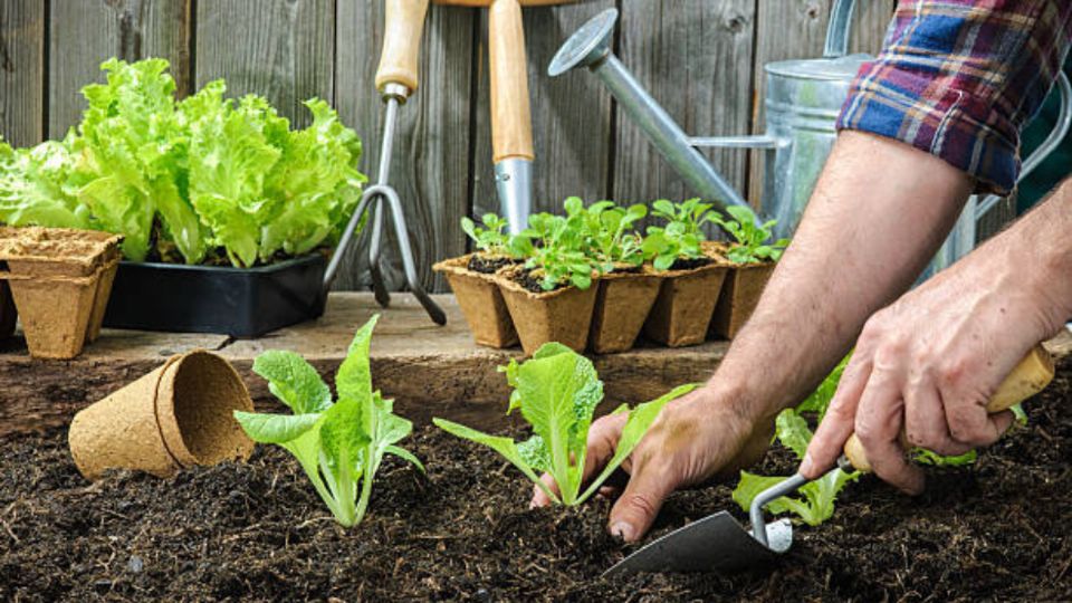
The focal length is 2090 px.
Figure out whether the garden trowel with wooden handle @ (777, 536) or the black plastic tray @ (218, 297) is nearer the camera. garden trowel with wooden handle
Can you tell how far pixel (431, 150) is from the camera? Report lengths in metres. 1.81
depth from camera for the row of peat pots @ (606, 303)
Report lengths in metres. 1.51
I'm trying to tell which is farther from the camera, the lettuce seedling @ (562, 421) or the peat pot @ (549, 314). peat pot
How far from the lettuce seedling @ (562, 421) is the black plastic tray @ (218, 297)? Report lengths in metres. 0.37
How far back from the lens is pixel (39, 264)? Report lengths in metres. 1.44
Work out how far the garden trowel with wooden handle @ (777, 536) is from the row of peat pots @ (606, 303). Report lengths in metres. 0.33
